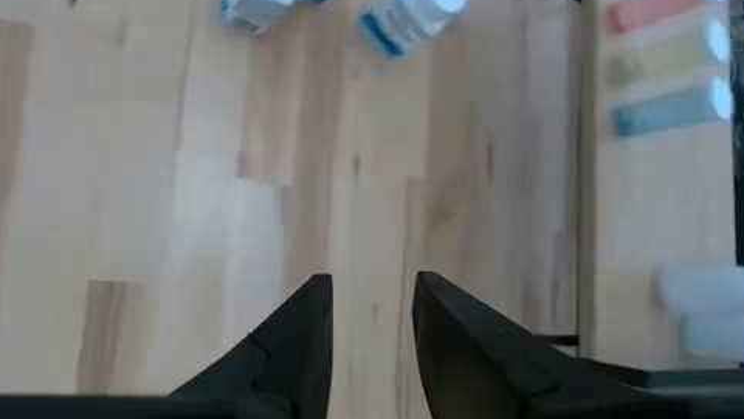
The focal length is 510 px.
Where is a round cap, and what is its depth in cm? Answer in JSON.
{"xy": [715, 33], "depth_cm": 31.7}
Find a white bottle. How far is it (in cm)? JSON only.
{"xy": [408, 17], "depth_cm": 39.6}
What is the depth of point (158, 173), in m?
0.342
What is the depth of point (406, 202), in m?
0.448
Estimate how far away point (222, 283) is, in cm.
35.9
